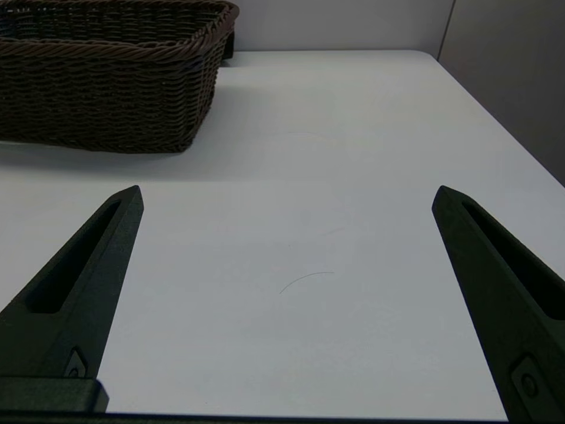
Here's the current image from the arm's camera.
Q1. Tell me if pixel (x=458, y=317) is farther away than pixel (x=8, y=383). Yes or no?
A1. Yes

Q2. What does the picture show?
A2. A dark brown woven basket sits on a white surface, seen between the two dark fingers of a gripper.

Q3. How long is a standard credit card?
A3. A standard credit card is about 8.6 centimetres long.

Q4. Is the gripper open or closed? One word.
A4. Open

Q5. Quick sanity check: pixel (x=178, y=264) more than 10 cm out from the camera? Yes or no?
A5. Yes

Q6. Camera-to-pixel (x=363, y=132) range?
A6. The depth is 47.4 cm.

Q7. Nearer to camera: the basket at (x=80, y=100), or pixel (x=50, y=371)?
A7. The closer one is pixel (x=50, y=371).

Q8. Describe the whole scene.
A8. A mostly bare white surface stretches away toward a grey wall, with a few faint marks on it. A dark brown woven basket stands at the upper left, partly out of view. Two dark gripper fingers reach in from the lower left and lower right, with nothing between them.

